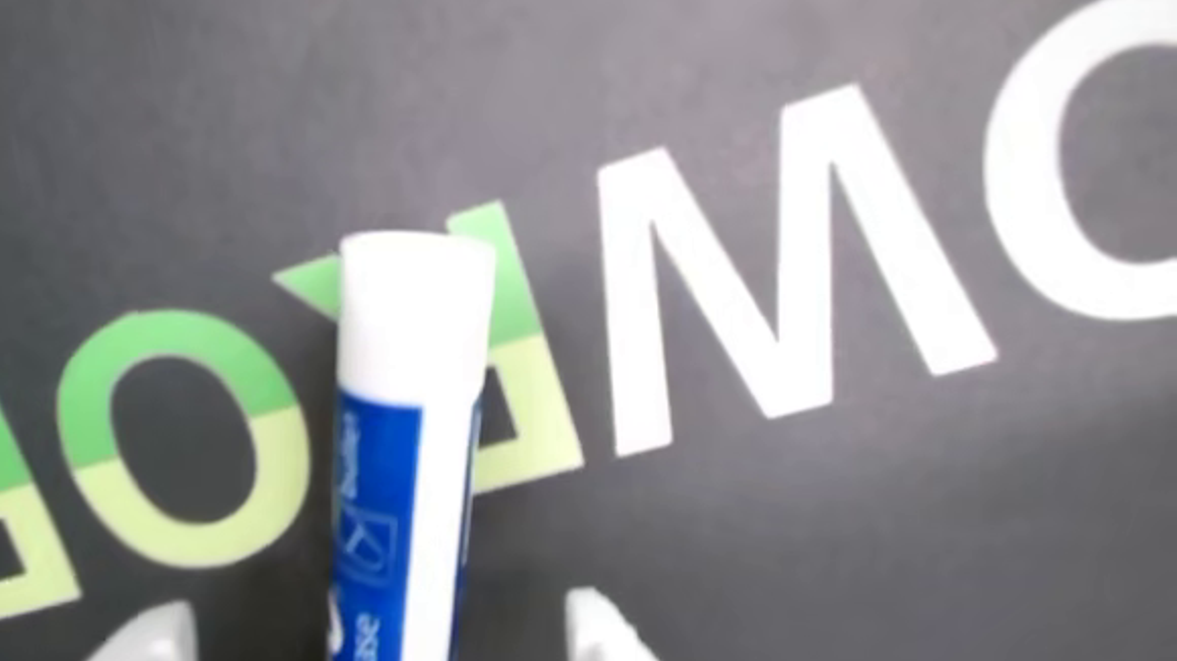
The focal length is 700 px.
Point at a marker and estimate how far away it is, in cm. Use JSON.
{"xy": [417, 288], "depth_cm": 7.7}
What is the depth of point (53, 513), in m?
0.110
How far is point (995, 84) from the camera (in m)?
0.086
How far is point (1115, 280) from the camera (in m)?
0.089
